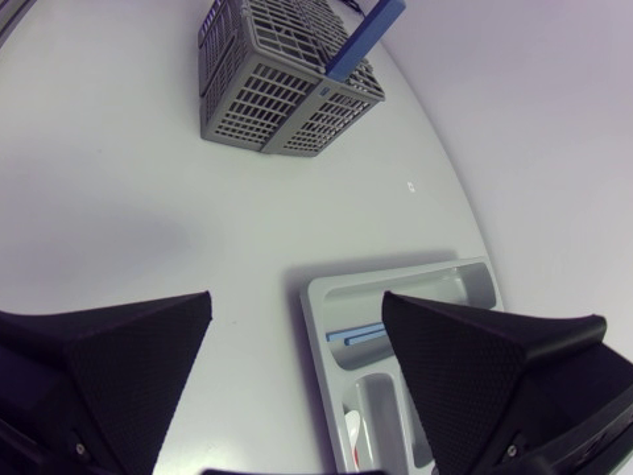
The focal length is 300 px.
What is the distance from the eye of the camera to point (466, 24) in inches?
23.12

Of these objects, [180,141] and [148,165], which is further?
[180,141]

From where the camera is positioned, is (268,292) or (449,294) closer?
(268,292)

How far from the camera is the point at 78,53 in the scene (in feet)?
0.659

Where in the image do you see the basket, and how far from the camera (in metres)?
[273,91], 0.230 metres

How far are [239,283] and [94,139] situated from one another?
181 millimetres

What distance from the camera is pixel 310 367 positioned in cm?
24.9

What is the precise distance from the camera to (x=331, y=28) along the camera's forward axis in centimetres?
27.9

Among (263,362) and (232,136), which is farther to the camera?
(232,136)

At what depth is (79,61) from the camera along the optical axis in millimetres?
201

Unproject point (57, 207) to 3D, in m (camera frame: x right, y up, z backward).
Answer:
(-0.194, 0.020, -0.162)

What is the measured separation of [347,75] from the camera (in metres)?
0.226

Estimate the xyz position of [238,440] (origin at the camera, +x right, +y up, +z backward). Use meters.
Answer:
(-0.057, -0.156, -0.185)

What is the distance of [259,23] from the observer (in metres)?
0.203

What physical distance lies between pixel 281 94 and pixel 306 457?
1.033ft

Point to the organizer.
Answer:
(392, 285)

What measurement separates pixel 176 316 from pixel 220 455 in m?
0.173

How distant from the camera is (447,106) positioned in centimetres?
68.2

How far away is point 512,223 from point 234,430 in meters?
0.664
